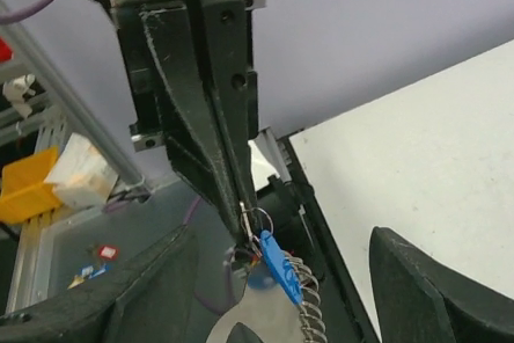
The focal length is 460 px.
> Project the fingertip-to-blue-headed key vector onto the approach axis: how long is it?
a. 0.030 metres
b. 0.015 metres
a
